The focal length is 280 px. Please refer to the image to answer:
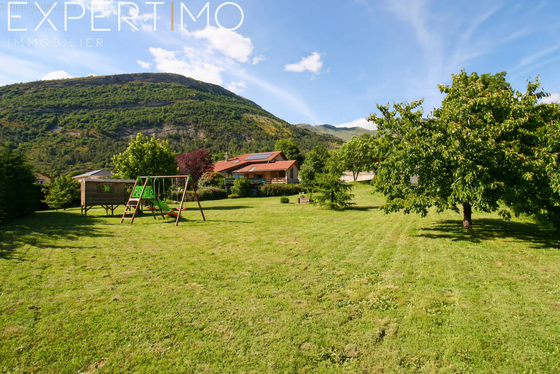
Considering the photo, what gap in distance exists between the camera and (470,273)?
609cm

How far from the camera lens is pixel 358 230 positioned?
11.3 metres

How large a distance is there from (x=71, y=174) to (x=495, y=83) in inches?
1514

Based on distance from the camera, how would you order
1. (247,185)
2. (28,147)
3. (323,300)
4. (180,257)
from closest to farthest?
(323,300) → (180,257) → (247,185) → (28,147)

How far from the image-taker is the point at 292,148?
73.0 metres

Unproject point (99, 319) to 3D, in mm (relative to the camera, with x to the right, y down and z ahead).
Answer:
(-2566, 1889, 4080)

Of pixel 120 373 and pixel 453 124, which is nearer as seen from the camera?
pixel 120 373

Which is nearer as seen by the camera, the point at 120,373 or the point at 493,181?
the point at 120,373

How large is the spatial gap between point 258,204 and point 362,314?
20.1m

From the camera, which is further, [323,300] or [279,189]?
[279,189]

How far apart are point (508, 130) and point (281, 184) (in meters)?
29.1

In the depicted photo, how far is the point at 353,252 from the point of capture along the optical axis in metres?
7.84

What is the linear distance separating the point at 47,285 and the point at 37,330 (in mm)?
1894

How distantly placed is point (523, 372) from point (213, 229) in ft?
35.0

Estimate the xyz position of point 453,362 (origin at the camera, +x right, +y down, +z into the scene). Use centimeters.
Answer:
(197, 199, 318)

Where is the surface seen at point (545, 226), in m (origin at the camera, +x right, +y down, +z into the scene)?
(9.92, 1.49, 10.40)

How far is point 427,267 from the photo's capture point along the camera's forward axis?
6.45m

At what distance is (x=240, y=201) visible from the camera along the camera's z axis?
95.6 ft

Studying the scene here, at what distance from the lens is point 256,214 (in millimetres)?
17310

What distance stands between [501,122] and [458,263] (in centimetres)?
625

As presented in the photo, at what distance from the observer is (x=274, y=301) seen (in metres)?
4.68

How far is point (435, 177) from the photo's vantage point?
9.34 meters

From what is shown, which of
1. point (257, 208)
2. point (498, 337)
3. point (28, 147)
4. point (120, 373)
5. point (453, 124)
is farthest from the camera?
point (28, 147)
